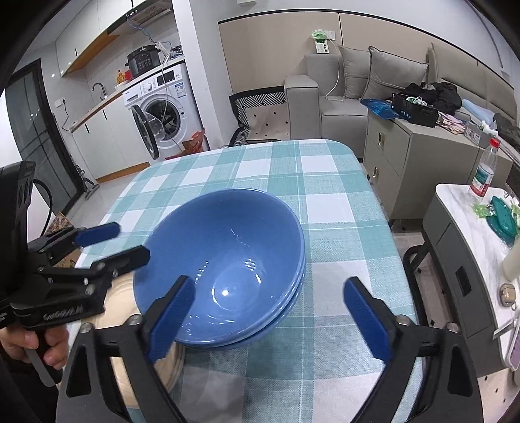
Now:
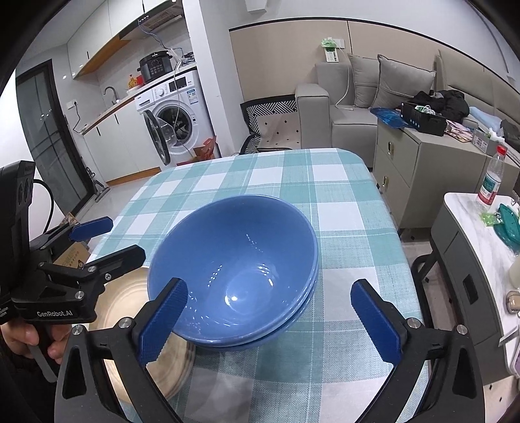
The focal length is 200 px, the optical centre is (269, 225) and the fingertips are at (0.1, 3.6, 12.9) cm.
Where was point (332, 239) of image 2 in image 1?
[322, 231]
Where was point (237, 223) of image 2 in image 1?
[224, 217]
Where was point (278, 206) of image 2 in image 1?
[265, 199]
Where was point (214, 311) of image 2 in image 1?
[203, 309]
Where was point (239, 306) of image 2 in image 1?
[226, 303]
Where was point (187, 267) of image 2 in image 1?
[175, 263]
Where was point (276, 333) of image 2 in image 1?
[266, 330]
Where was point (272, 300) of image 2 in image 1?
[260, 296]
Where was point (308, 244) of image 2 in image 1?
[295, 238]
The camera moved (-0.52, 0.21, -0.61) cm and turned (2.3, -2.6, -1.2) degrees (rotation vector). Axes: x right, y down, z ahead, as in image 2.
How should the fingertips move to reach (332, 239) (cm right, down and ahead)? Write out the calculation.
Same point in image 1: (322, 231)
Lens distortion: small
With the camera's turn undone = (322, 231) rotated by (-2.3, 2.6, 1.2) degrees = (332, 240)
Shift in y = 240 - 239 = 1 px, too small to triangulate
Estimated depth ~ 29.6 cm
Right of the camera ~ 9.7 cm
Down from the camera ~ 2.1 cm
Offset = (right, down, depth) - fingertips = (9.7, 2.1, 29.6) - (0.1, 3.6, 12.9) = (9.6, -1.5, 16.7) cm
Between the fingers? no
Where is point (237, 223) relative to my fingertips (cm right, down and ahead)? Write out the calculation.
Same point in image 1: (224, 217)
Lens distortion: small
With the camera's turn undone = (224, 217) rotated by (-2.3, 2.6, 1.2) degrees = (234, 224)
Shift in x = 234 - 237 = -3 px, too small to triangulate
Estimated depth ~ 24.2 cm
Right of the camera = (x - centre x) * depth / focal length = (237 - 269) * 24.2 / 200 = -3.9 cm
Down from the camera = (y - centre y) * depth / focal length = (223 - 225) * 24.2 / 200 = -0.2 cm
Offset = (right, down, depth) - fingertips = (-3.9, -0.2, 24.2) - (0.1, 3.6, 12.9) = (-4.0, -3.8, 11.3) cm
Between the fingers? no
